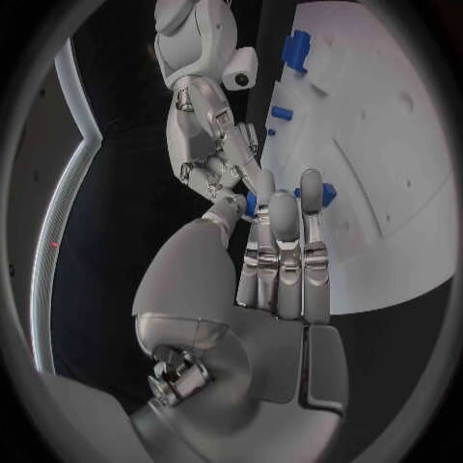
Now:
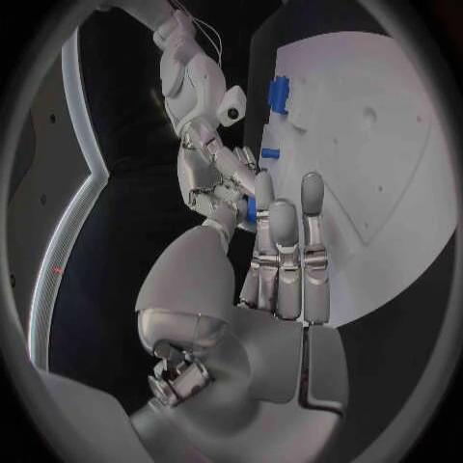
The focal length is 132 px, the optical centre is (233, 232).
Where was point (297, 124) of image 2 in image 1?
[317, 85]
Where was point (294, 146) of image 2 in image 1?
[311, 109]
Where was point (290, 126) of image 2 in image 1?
[308, 87]
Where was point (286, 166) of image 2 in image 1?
[299, 130]
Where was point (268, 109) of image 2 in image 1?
[281, 65]
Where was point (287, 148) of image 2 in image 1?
[302, 110]
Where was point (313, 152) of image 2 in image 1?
[335, 121]
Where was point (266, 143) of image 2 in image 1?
[277, 102]
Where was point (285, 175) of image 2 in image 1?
[296, 140]
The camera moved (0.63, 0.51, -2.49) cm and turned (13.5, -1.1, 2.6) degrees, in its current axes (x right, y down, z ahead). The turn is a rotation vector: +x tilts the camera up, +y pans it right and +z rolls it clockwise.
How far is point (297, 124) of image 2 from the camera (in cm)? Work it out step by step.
Same point in image 1: (317, 85)
Lens distortion: too large to triangulate
Depth by eye ~ 16.4 cm
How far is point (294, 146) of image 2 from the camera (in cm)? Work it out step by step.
Same point in image 1: (311, 109)
Lens distortion: too large to triangulate
Depth by eye ~ 19.7 cm
